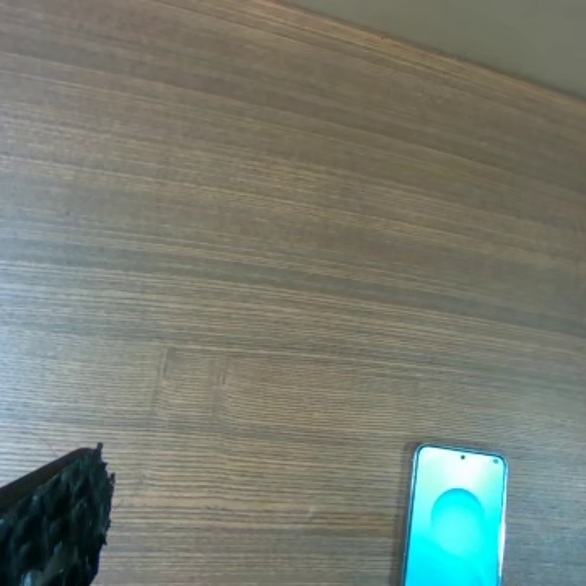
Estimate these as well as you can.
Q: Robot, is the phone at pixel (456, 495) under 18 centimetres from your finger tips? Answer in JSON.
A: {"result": false}
